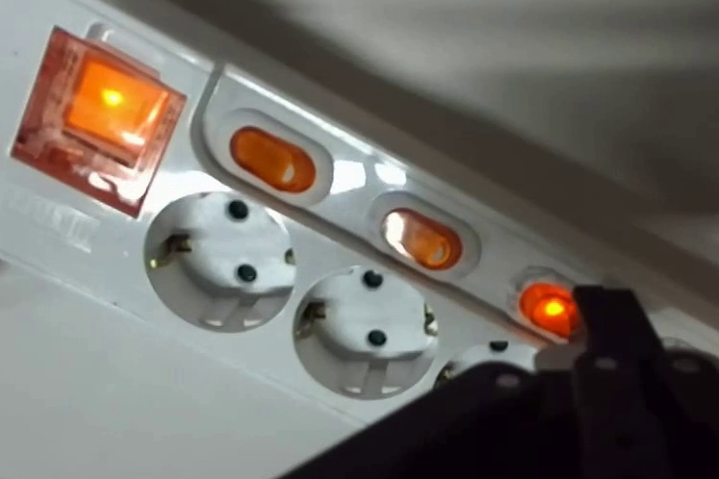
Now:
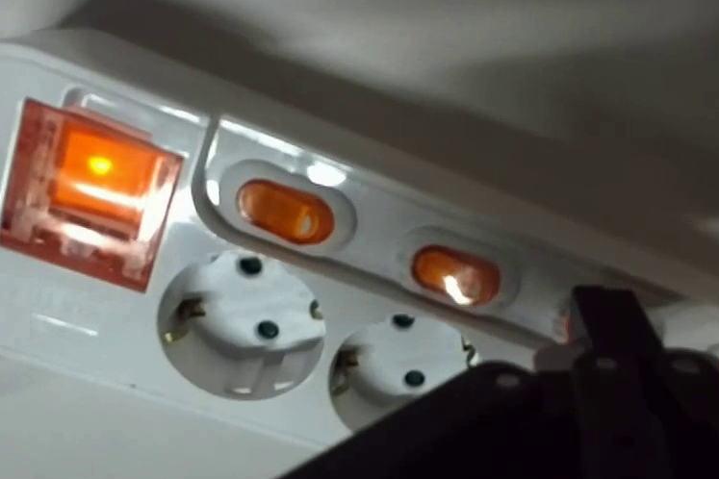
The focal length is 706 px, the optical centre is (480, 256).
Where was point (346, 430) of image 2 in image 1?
[304, 373]
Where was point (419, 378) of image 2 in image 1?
[381, 338]
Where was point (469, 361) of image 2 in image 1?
[425, 327]
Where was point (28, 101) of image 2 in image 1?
[56, 29]
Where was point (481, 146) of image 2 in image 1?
[466, 131]
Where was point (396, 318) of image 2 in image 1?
[365, 277]
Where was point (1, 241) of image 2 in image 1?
[15, 154]
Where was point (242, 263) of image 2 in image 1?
[230, 206]
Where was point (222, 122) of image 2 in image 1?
[226, 71]
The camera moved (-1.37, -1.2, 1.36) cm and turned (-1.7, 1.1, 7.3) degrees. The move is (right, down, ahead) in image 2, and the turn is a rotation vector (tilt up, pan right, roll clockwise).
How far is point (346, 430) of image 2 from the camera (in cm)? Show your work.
Same point in image 1: (304, 373)
Lens distortion: small
Corrected for the turn = (304, 373) rotated by (1.7, -1.1, -7.3) degrees = (305, 374)
Parallax in y = 374 - 430 = -56 px
Pixels from centre = 374 - 256 = 118 px
Depth = (focal length * move down - pixels from centre * move ahead) / parallax = (706 * (-1.2) - 118 * 1.36) / (-56) = (-847.2 - 160.48) / (-56) = -1007.68 / (-56) = 18.0 cm
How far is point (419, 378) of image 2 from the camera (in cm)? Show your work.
Same point in image 1: (381, 338)
Lens distortion: small
Corrected for the turn = (381, 338) rotated by (1.7, -1.1, -7.3) degrees = (377, 330)
Parallax in y = 330 - 378 = -48 px
Pixels from centre = 330 - 256 = 74 px
Depth = (focal length * move down - pixels from centre * move ahead) / parallax = (706 * (-1.2) - 74 * 1.36) / (-48) = (-847.2 - 100.64) / (-48) = -947.84 / (-48) = 19.7 cm
